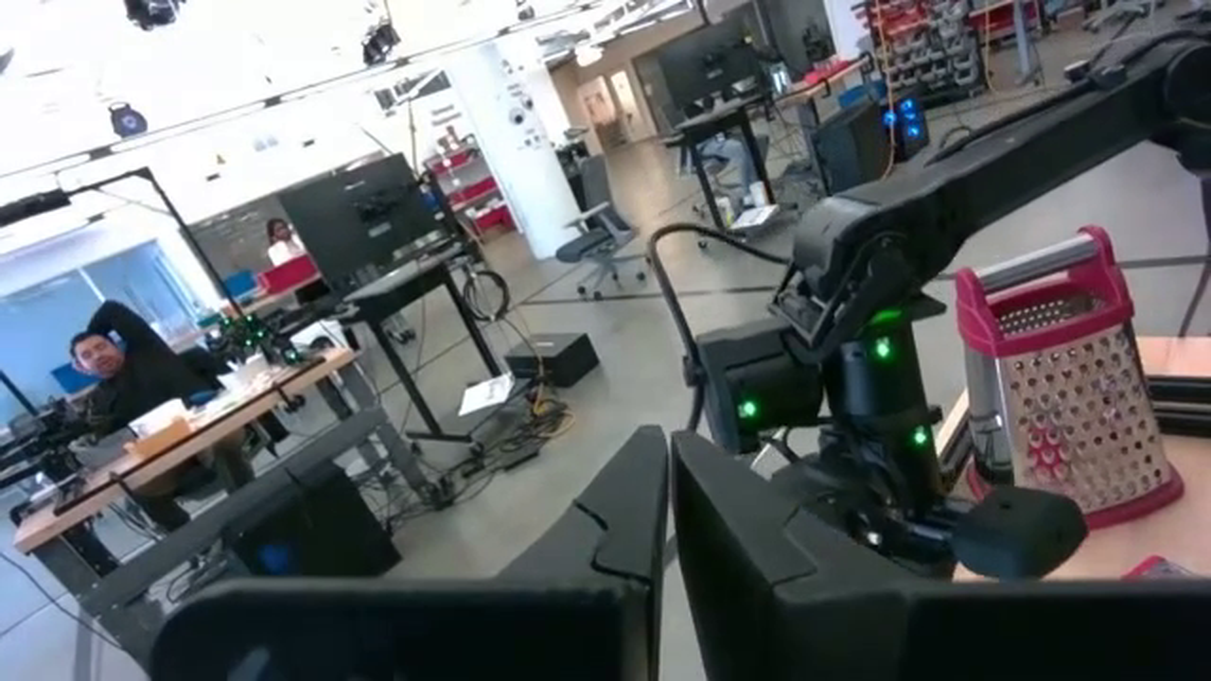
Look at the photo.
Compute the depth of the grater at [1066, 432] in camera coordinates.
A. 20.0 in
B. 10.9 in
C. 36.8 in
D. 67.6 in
A.
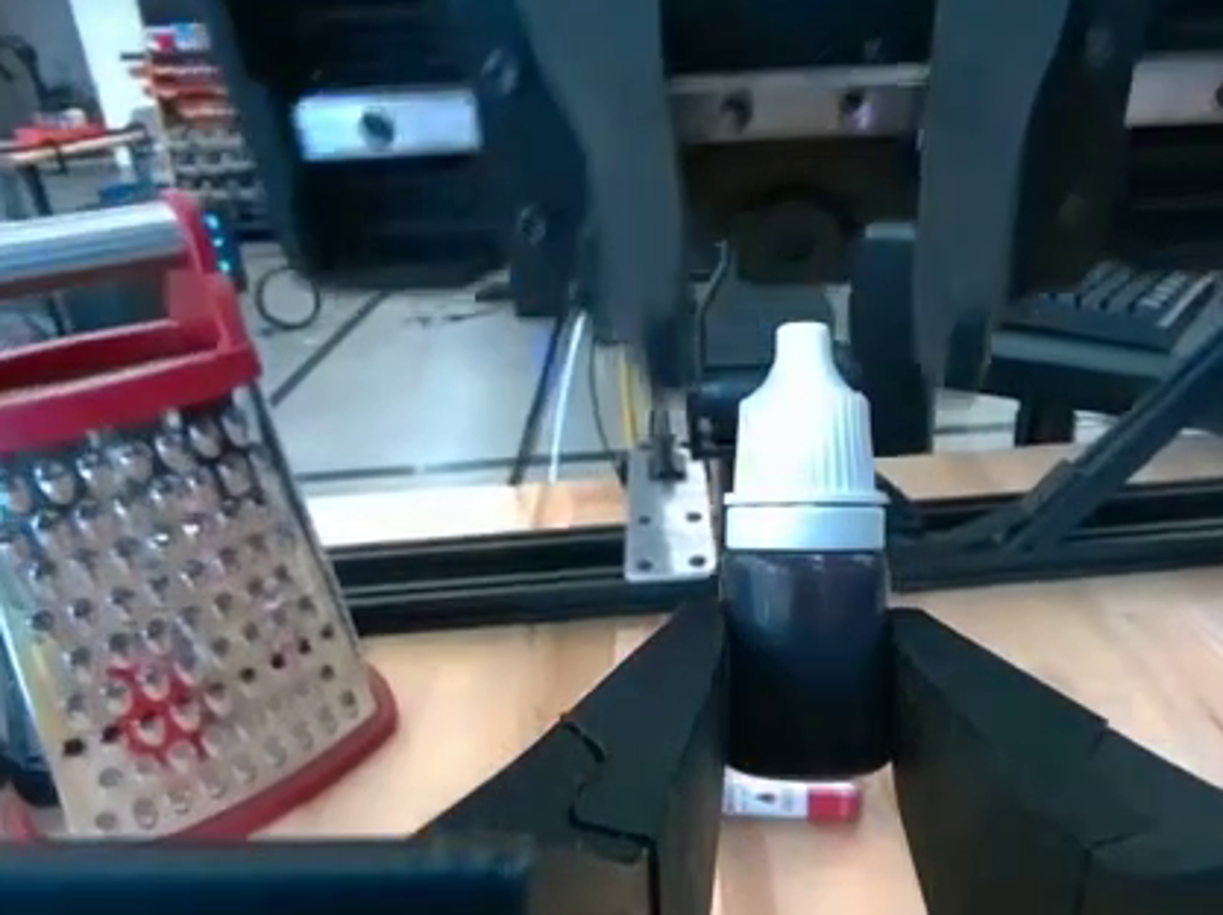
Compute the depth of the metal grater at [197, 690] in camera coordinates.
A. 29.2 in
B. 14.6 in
B.
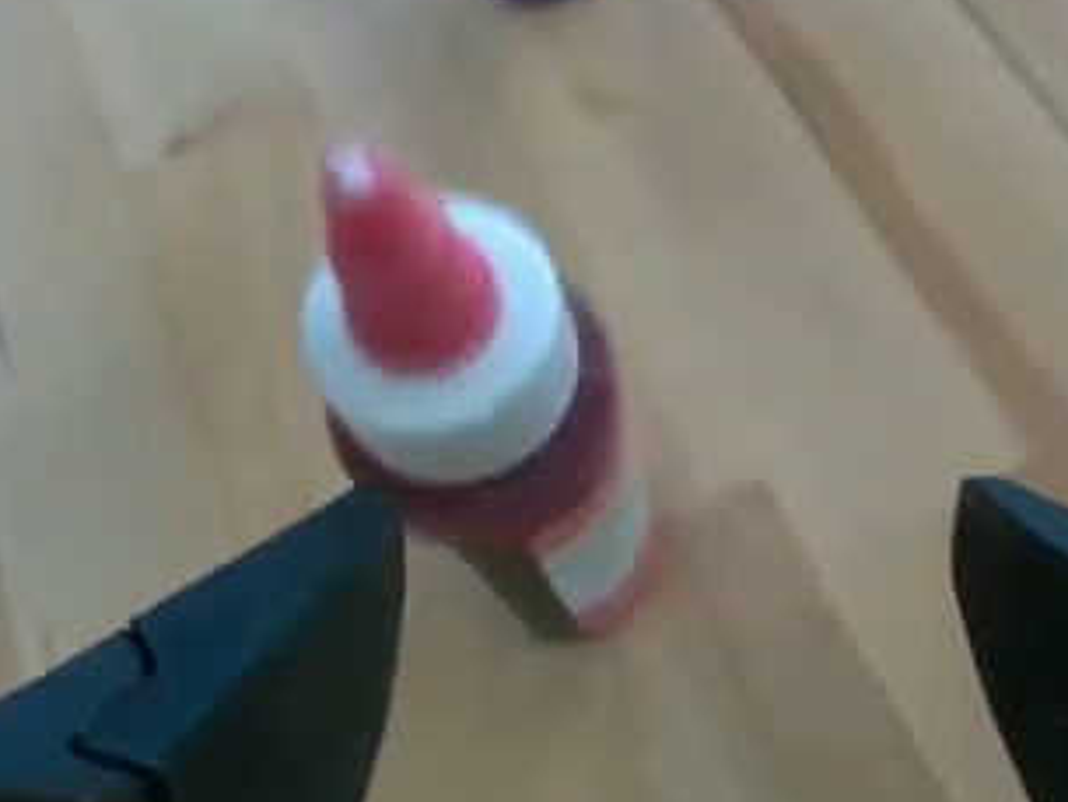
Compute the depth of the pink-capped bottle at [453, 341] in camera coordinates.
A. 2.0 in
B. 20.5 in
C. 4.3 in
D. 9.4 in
C.
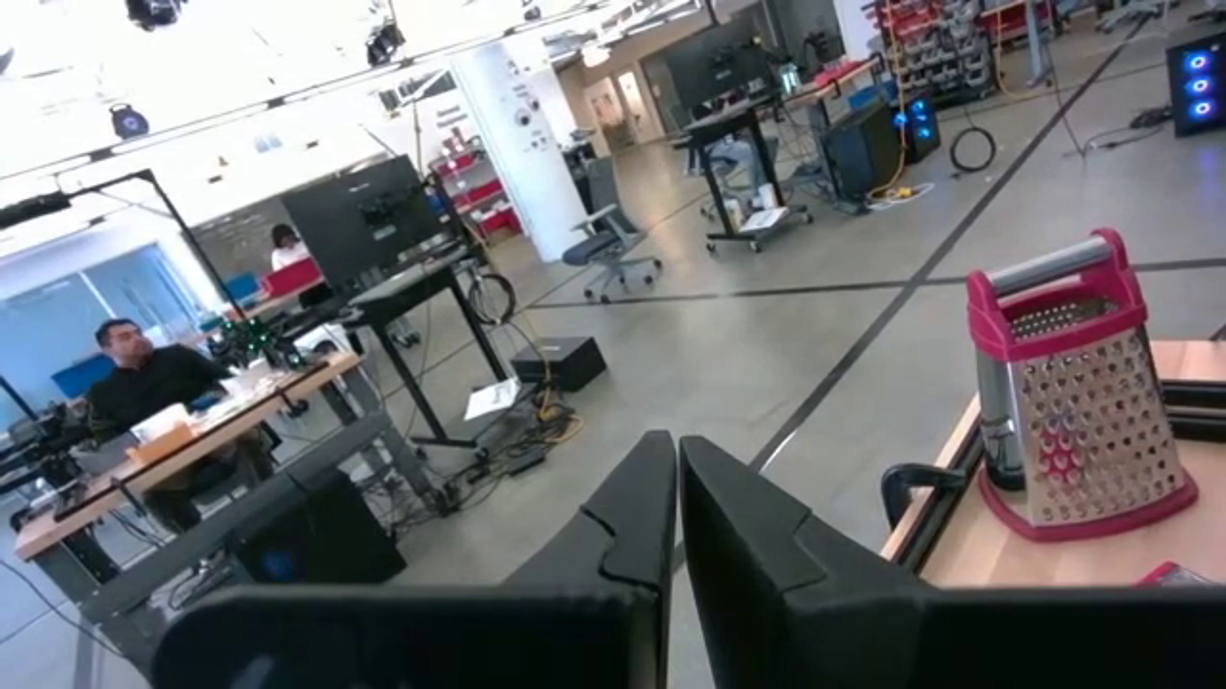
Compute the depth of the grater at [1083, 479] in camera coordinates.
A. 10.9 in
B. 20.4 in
B.
